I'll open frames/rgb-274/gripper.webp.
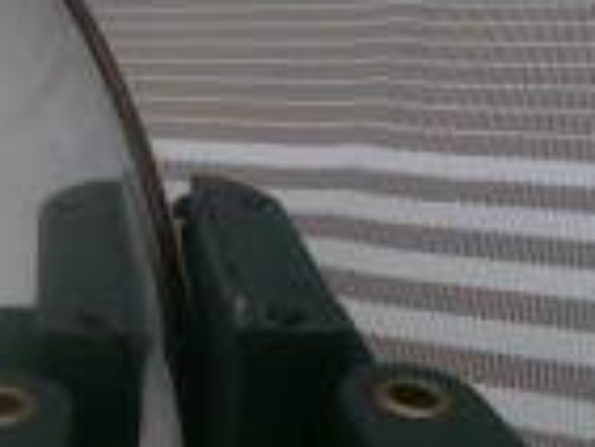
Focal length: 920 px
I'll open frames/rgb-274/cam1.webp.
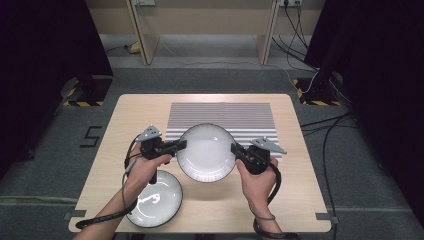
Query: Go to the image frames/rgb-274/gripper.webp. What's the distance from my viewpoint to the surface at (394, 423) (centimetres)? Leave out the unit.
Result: 7.0
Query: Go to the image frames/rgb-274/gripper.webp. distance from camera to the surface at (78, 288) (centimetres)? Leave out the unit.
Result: 8.0
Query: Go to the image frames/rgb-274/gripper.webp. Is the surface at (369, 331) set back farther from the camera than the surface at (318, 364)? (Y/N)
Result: Y
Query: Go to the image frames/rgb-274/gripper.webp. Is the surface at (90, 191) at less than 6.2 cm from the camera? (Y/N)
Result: N
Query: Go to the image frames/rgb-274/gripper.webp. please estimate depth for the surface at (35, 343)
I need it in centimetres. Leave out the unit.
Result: 7.3
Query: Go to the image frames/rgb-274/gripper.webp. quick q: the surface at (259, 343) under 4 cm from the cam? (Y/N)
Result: N
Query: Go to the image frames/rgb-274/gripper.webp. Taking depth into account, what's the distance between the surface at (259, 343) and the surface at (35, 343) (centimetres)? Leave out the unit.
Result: 1.8
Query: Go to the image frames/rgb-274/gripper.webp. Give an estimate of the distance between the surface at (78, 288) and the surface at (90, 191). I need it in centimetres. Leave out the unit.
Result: 2.6
